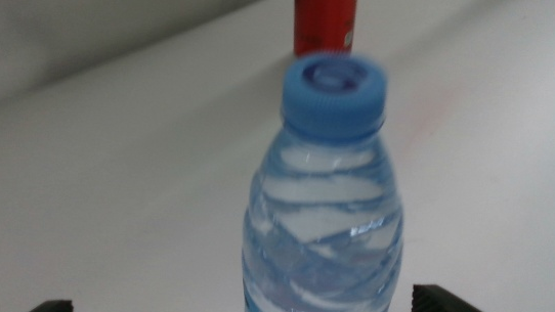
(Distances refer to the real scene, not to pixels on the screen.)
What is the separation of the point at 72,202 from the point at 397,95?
251mm

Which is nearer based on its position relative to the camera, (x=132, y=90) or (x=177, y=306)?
(x=177, y=306)

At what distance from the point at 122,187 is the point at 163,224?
0.046 metres

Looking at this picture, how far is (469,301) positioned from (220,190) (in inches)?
6.17

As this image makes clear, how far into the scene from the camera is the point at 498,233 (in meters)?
0.271

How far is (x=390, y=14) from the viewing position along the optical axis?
473 mm

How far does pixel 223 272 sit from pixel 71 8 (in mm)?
277

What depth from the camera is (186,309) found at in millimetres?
244

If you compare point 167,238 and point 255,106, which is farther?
point 255,106

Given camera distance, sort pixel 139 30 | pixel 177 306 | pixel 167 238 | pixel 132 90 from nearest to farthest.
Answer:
1. pixel 177 306
2. pixel 167 238
3. pixel 132 90
4. pixel 139 30

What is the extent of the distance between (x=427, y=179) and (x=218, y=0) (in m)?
0.329

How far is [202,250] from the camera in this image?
0.270 m

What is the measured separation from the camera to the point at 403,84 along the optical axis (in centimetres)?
38.0

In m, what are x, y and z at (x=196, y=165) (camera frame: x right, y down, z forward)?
(-0.056, 0.006, 0.319)

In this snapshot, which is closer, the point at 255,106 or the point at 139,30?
the point at 255,106

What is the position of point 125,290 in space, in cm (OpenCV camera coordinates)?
(-8.4, 7.4, 25.4)

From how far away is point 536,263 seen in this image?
25.7 centimetres

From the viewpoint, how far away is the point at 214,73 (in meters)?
0.392

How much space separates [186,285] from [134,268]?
0.034 meters

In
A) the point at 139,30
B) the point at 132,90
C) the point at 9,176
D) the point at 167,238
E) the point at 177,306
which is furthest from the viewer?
the point at 139,30

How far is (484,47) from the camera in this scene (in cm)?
42.2

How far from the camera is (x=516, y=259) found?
0.258 meters

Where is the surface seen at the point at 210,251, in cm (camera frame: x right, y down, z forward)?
(-3.9, 5.6, 26.9)
